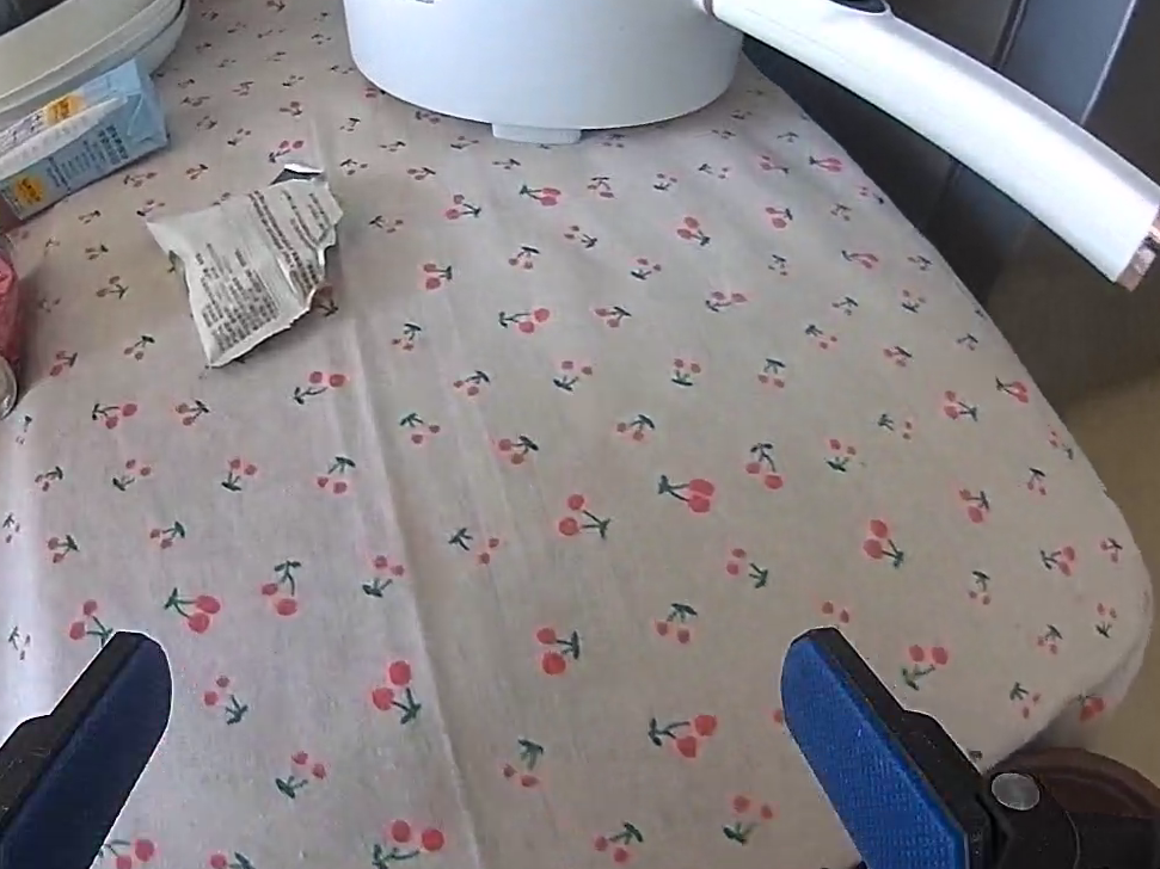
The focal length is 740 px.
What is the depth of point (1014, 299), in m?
0.366
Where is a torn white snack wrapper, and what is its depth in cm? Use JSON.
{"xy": [251, 253], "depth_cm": 25.9}
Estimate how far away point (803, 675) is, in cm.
10.0
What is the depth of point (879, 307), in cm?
26.3
